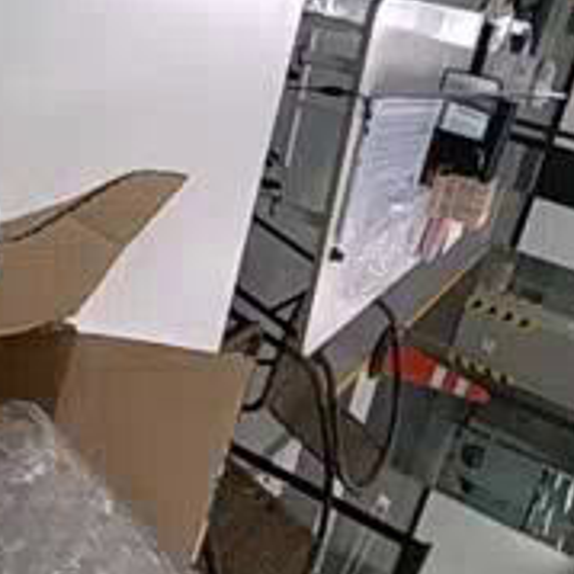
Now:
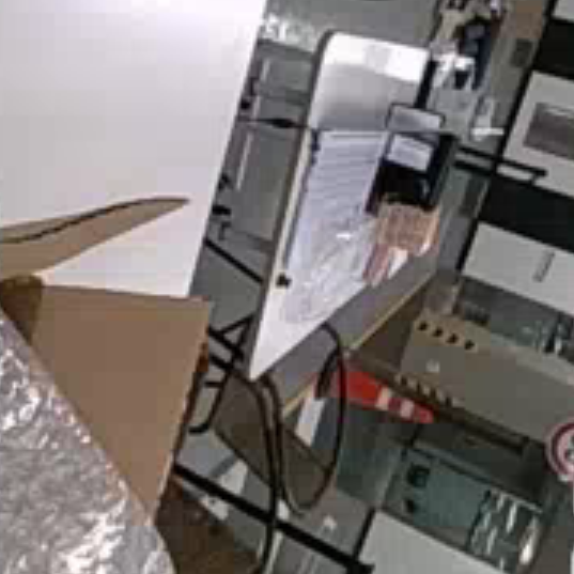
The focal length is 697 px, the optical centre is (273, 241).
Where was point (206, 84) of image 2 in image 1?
[255, 42]
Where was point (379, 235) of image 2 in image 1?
[434, 208]
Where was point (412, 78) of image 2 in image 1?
[466, 43]
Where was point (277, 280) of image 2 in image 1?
[329, 254]
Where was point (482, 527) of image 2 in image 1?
[539, 507]
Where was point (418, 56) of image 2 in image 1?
[473, 19]
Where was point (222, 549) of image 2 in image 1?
[278, 526]
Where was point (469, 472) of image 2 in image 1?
[526, 452]
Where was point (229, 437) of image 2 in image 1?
[282, 414]
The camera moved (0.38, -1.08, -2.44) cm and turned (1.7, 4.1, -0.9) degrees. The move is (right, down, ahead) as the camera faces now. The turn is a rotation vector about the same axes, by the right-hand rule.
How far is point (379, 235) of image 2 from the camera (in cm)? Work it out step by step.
Same point in image 1: (434, 208)
Lens distortion: small
Without the rotation = (434, 208) rotated by (-1.7, -4.1, 0.9) degrees = (382, 231)
Parallax in y = 231 − 235 = -4 px, too small to triangulate
Estimated depth ≈ 161.6 cm
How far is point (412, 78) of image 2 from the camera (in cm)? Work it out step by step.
Same point in image 1: (466, 43)
Lens distortion: small
Without the rotation = (466, 43) rotated by (-1.7, -4.1, 0.9) degrees = (415, 71)
Parallax in y = 71 − 78 = -7 px, too small to triangulate
Estimated depth ≈ 146.1 cm
